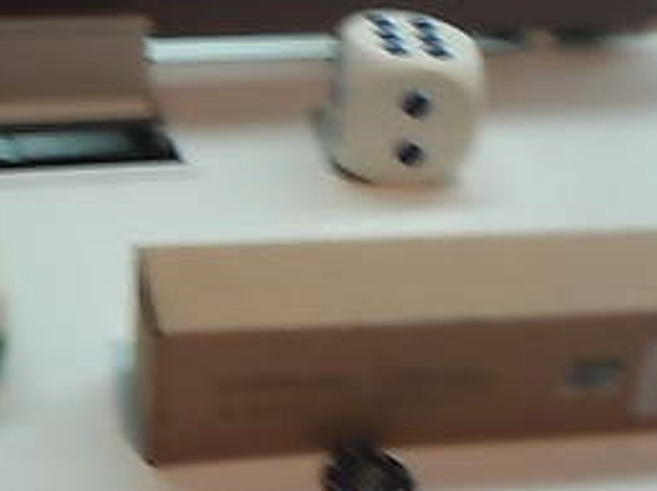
<question>Quick one: depth of the big die located at <406, 92>?
[A] 33.5 centimeters
[B] 67.0 centimeters</question>
<answer>[B]</answer>
<question>Let me know the depth of the point at <80, 31>.
[A] 72.3 centimeters
[B] 154.4 centimeters</question>
<answer>[A]</answer>
<question>Who is nearer to the camera, the point at <148, 454> or the point at <120, 105>?
[A] the point at <120, 105>
[B] the point at <148, 454></question>
<answer>[B]</answer>
<question>Camera distance of the point at <57, 286>?
[A] 124.9 centimeters
[B] 57.8 centimeters</question>
<answer>[B]</answer>
